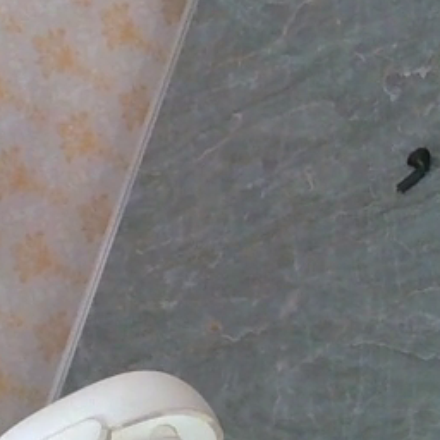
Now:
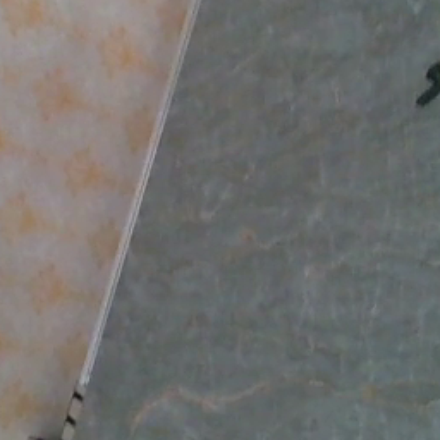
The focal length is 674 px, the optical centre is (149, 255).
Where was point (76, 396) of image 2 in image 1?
out of view
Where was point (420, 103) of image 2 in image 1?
[400, 190]
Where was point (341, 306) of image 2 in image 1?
[319, 405]
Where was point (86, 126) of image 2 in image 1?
[41, 209]
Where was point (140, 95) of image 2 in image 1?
[98, 181]
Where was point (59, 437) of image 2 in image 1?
out of view
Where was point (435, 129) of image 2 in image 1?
[418, 216]
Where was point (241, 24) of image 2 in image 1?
[208, 112]
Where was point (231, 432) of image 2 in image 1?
out of view
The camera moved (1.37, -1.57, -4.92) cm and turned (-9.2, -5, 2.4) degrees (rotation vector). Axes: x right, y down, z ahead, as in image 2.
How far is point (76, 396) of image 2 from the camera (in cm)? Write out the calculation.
Same point in image 1: out of view, so can't triangulate
Depth by eye ≈ 78.0 cm
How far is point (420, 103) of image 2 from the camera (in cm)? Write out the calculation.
Same point in image 1: (400, 190)
Lens distortion: small
Corrected for the turn = (400, 190) rotated by (9.2, 5, -2.4) degrees = (473, 61)
Disparity in x = 473 - 420 = 53 px
Pixels from centre = 473 - 149 = 324 px
Depth = (focal length * move right - pixels from centre * move ahead) / disparity = (674 * 1.37 - 324 * (-4.92)) / 53 = (923.38 - (-1594.08)) / 53 = 2517.46 / 53 = 47.5 cm
